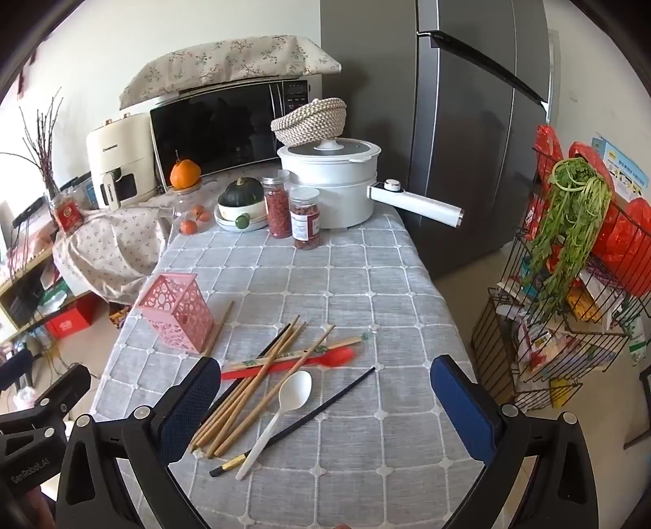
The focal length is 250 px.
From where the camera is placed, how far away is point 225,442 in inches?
9.22

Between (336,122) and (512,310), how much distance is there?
0.557 m

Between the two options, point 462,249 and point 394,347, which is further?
point 462,249

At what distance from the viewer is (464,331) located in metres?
0.712

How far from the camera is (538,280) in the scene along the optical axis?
1.119 ft

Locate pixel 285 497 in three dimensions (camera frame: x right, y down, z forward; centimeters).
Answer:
(-4.4, 22.2, 19.1)

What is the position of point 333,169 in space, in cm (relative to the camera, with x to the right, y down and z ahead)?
(1.1, -22.6, 45.0)

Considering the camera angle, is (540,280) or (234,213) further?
(234,213)

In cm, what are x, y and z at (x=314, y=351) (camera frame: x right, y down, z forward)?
(-1.7, 8.8, 33.2)

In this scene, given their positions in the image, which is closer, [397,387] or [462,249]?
[397,387]

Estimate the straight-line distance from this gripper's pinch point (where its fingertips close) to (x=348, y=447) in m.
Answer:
0.180

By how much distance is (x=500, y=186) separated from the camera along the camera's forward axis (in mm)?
713

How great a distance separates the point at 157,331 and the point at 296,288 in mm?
245

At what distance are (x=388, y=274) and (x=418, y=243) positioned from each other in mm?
292

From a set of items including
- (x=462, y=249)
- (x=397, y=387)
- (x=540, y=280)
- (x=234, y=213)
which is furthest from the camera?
(x=462, y=249)

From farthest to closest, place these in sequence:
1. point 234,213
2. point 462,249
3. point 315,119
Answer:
point 462,249, point 234,213, point 315,119

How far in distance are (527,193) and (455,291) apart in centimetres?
67.4

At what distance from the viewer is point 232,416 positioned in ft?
0.840

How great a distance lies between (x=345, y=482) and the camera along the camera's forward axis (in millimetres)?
204

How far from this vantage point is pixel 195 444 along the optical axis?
0.745ft

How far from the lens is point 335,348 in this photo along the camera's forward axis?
0.335 meters

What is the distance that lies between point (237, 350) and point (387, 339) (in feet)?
0.716

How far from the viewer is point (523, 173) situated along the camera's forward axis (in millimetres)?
745

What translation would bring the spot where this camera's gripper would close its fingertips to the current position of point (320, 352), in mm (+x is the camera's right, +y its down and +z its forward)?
(-11, 53, 203)

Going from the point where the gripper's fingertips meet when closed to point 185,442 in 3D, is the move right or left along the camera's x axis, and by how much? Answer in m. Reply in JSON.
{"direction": "left", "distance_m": 0.052}

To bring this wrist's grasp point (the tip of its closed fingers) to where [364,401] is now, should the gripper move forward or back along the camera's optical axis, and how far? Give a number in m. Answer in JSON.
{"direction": "forward", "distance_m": 0.153}

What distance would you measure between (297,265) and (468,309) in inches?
24.96
